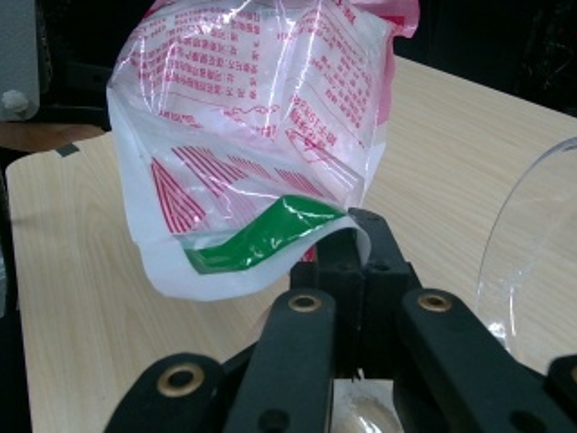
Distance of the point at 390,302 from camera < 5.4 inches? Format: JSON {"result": true}
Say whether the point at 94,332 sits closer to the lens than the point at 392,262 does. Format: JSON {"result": false}
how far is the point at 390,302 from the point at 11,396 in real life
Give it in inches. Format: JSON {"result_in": 14.4}
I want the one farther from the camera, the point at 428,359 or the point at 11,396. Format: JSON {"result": "point at 11,396"}
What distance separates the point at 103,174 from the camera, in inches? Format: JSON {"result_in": 17.5}
